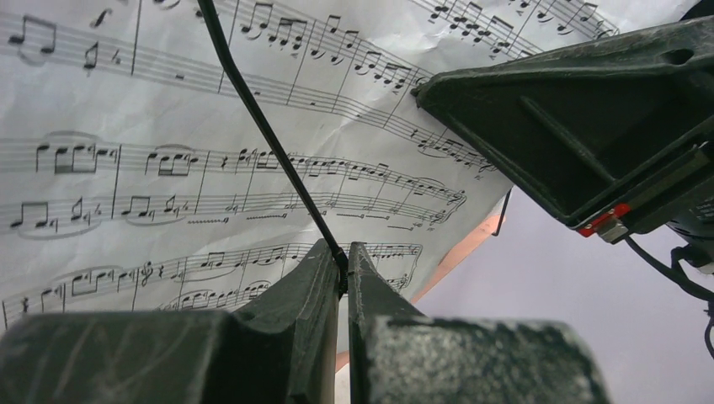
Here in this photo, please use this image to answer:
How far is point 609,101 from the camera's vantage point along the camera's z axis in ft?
0.401

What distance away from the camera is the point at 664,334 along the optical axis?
0.592m

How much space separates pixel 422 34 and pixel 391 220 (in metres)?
0.094

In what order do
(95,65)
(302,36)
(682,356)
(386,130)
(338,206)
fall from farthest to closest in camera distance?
(682,356)
(338,206)
(386,130)
(302,36)
(95,65)

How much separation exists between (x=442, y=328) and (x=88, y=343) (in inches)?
1.25

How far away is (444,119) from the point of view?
13.2 cm

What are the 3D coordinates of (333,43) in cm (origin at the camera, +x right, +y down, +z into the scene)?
(-0.7, -5.5, 12.2)

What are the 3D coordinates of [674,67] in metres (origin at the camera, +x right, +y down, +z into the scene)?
(0.101, -0.044, 0.113)

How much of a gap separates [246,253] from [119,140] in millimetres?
70

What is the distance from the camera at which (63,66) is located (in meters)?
0.089

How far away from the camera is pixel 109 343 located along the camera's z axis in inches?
1.27

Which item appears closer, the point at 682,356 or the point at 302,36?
the point at 302,36

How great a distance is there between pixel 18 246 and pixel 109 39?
0.063 metres

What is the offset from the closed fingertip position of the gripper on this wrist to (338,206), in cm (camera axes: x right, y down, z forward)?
(-0.3, -1.7, 2.0)

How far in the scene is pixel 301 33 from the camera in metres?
0.116

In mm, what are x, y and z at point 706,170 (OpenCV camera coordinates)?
(125, -13, 128)

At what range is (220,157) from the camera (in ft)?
0.417

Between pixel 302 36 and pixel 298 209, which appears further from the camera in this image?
pixel 298 209

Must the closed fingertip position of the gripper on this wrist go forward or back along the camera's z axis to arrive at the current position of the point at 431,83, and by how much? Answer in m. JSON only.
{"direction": "back", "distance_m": 0.023}

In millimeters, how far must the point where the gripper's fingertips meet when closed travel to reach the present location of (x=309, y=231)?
32

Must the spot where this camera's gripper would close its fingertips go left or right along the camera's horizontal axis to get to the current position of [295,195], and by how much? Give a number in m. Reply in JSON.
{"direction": "left", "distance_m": 0.021}

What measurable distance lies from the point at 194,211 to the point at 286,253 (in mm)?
53

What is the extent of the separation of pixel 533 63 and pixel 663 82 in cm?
4.1

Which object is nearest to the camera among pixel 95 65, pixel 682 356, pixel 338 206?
pixel 95 65

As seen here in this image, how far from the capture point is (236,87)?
0.377ft

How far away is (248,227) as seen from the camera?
0.153m

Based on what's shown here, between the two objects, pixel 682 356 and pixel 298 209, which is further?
pixel 682 356
